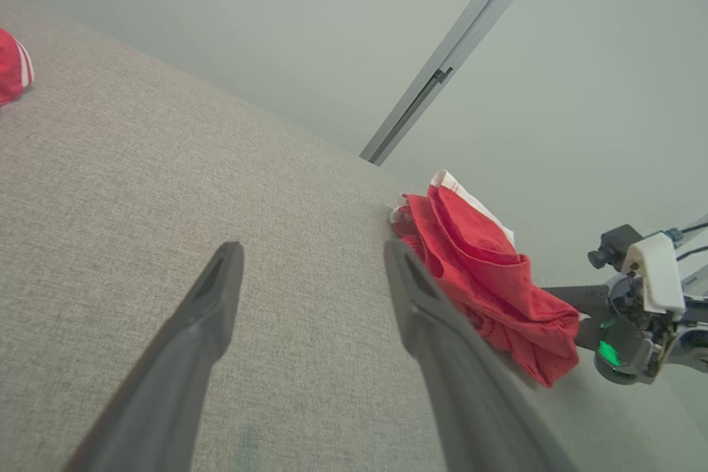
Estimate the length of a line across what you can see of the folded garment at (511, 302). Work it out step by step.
Real size ≈ 18.6 cm
Edges: (422, 196), (569, 371)
Apparent size = √((569 - 422)² + (371 - 196)²) = 229 px
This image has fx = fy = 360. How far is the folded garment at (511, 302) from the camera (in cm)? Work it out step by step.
Distance = focal length × real size / apparent size = 360 × 18.6 / 229 = 29.2 cm
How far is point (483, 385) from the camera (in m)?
0.062
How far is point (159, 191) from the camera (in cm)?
22.9
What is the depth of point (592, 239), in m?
1.041
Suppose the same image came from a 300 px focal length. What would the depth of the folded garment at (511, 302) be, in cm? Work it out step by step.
Distance = focal length × real size / apparent size = 300 × 18.6 / 229 = 24.4 cm
